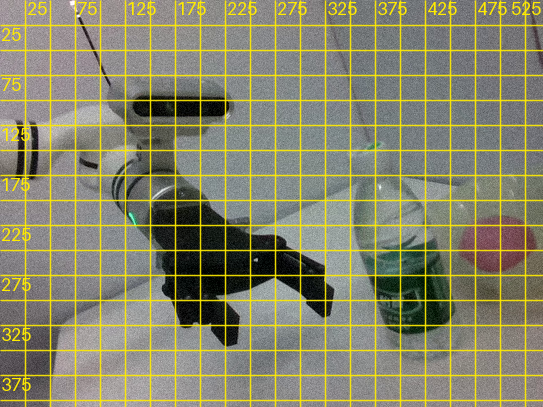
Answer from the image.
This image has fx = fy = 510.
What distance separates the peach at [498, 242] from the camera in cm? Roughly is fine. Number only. 45
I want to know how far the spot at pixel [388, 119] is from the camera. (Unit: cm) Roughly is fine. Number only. 85
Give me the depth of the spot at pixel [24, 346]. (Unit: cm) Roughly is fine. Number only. 81
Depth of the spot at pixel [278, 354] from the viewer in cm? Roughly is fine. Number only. 50
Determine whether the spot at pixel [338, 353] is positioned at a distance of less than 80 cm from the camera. Yep.
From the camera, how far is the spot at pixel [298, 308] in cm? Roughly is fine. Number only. 57
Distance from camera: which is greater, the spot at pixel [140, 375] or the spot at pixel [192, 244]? spot at pixel [140, 375]
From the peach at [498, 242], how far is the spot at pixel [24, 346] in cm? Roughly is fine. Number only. 71
